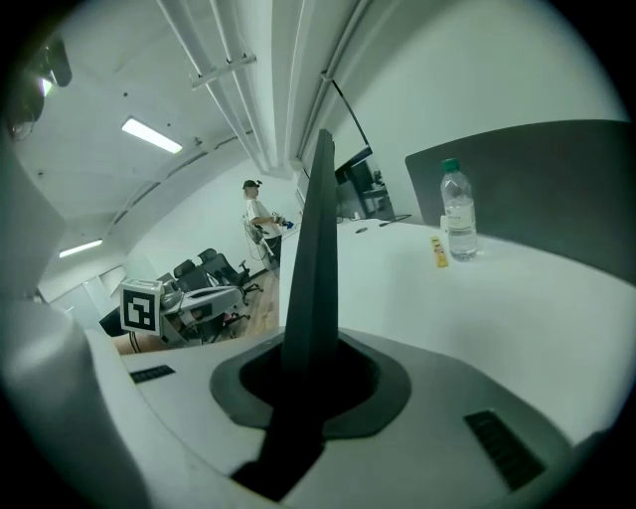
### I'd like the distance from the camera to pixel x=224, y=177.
317.1cm.

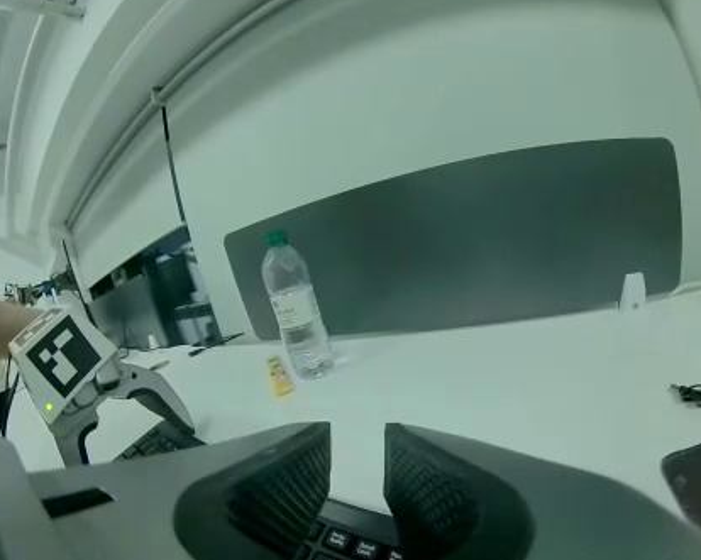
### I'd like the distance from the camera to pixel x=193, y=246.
96.9cm.

